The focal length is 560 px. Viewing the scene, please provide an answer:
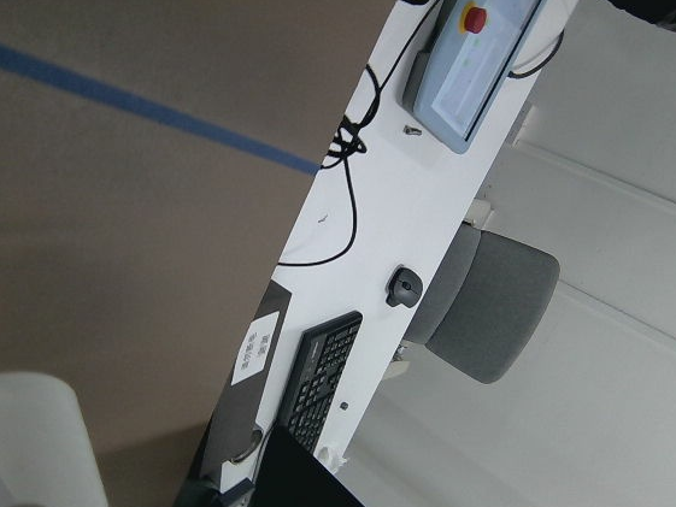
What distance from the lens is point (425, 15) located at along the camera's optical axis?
0.653 meters

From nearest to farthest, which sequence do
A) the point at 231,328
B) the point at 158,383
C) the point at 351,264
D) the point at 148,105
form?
1. the point at 148,105
2. the point at 158,383
3. the point at 231,328
4. the point at 351,264

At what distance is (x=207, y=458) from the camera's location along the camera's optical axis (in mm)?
621

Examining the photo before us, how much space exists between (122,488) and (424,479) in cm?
225.1

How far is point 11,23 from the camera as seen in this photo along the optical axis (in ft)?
0.770

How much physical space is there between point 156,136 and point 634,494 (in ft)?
7.647

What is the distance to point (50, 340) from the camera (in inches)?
12.92

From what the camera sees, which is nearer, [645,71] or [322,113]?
[322,113]

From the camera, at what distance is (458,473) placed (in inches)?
94.56

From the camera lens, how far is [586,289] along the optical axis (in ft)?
7.067

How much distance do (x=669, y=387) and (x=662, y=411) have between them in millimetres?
93

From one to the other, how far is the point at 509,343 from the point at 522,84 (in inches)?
35.50

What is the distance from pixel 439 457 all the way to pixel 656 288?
1123 millimetres

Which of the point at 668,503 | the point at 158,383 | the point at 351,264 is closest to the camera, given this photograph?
the point at 158,383

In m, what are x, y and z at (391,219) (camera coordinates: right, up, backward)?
(0.081, 0.052, -0.857)

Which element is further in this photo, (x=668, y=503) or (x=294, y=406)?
(x=668, y=503)

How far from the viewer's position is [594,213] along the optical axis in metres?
2.141

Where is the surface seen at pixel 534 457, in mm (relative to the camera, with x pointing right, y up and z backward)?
(792, -822, -2247)

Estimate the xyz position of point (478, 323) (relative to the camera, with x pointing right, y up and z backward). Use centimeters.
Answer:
(43.5, -21.6, -172.7)

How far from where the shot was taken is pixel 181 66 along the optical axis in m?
0.311

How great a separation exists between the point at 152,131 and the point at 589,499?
7.712ft

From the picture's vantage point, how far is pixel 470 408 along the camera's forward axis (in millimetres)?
2385

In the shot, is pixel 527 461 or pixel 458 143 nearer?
pixel 458 143
